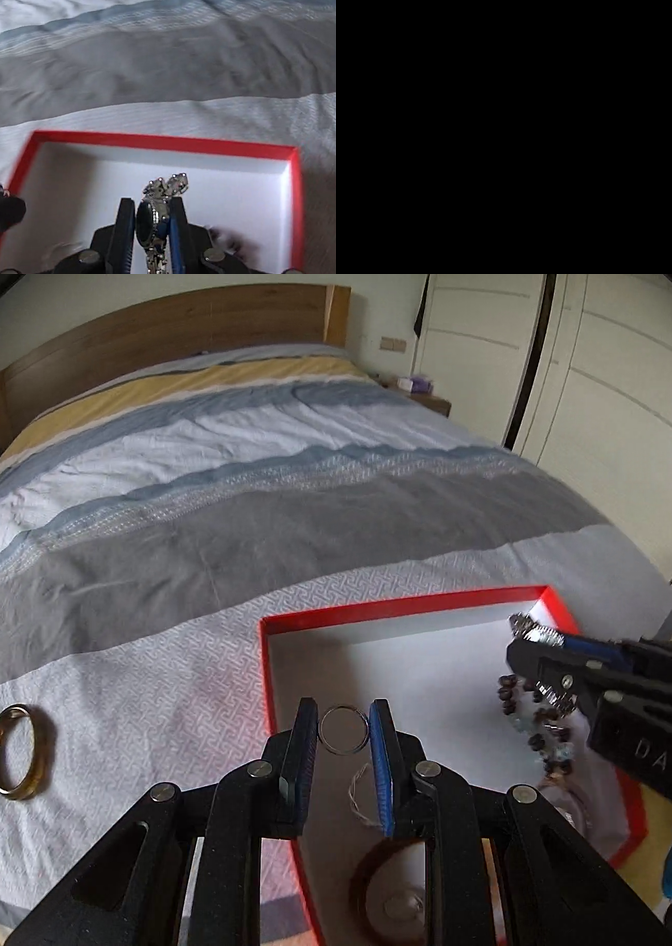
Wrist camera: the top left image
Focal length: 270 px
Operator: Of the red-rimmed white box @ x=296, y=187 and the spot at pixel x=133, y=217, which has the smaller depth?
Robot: Closer: the spot at pixel x=133, y=217
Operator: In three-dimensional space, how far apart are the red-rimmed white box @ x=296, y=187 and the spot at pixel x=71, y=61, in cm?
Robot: I get 30.1 centimeters.
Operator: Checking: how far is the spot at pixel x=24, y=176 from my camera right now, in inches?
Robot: That's 7.5 inches.
